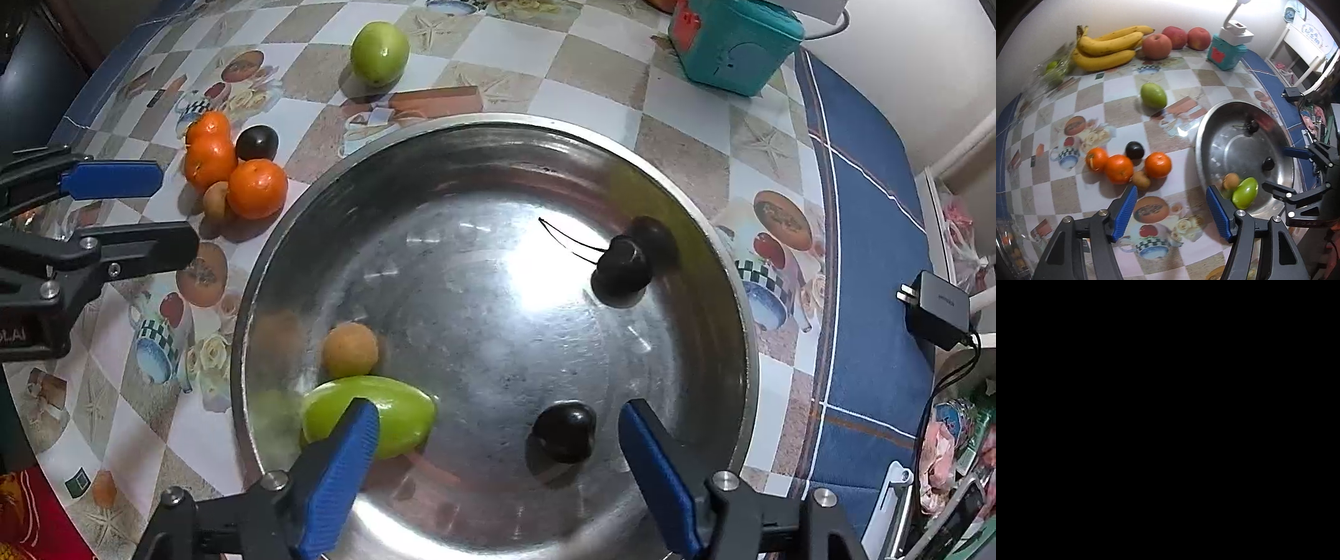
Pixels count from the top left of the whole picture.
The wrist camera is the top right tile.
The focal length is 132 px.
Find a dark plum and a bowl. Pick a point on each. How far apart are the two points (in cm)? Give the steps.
Dark plum: pixel (1135, 150), depth ≈ 17.7 cm
Bowl: pixel (1211, 121), depth ≈ 20.0 cm
Difference across the image ≈ 12.3 cm
Depth difference = 20.0 - 17.7 = 2.3 cm
Distance = sqrt(difference across the image^2 + depth difference^2) = sqrt(12.3^2 + 2.3^2) = 12.5 cm
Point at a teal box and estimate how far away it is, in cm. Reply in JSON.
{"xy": [1226, 52], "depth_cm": 23.4}
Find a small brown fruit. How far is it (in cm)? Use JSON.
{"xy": [1142, 178], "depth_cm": 16.8}
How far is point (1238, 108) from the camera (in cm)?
22.4
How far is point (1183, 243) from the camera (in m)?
0.16
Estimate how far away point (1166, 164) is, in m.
0.17
